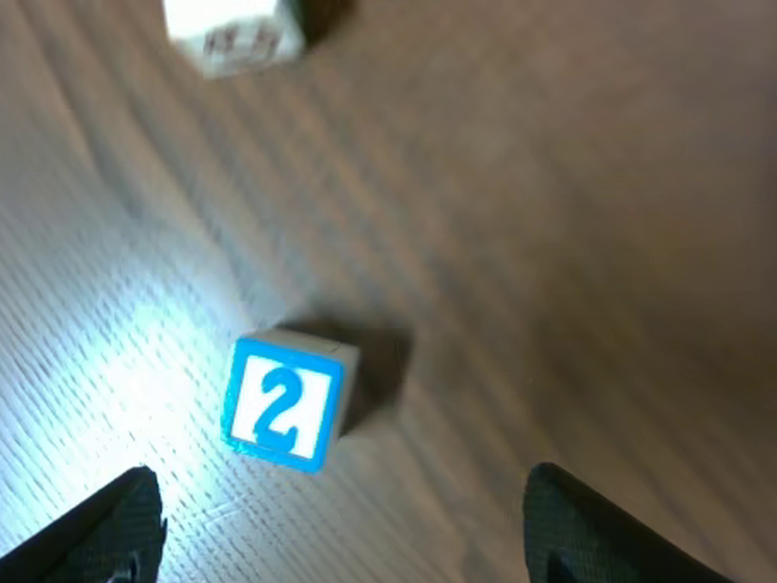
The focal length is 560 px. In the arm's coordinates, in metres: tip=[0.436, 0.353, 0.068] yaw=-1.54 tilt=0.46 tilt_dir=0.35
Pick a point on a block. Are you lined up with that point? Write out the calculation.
Block: at (292, 368)
Spot straight below the gripper: (372, 421)
Offset right in the image ≈ -0.017 m
Offset up in the image ≈ 0.019 m
Image right, in the arm's axes = (cos(yaw), sin(yaw)) = (cos(-1.54), sin(-1.54)) = (0.031, -1.000)
Image up, in the arm's axes = (-sin(yaw), cos(yaw)) = (1.000, 0.031)
Move = offset right * image right + offset up * image up = -0.017 * (0.031, -1.000) + 0.019 * (1.000, 0.031) = (0.018, 0.018) m
Goal = tip + move = (0.436, 0.353) + (0.018, 0.018) = (0.454, 0.371) m
Distance to move = sqrt(0.018^2 + 0.018^2) = 0.025 m
Lined up (within 0.02 m)? 0.025 >= 0.02, so no
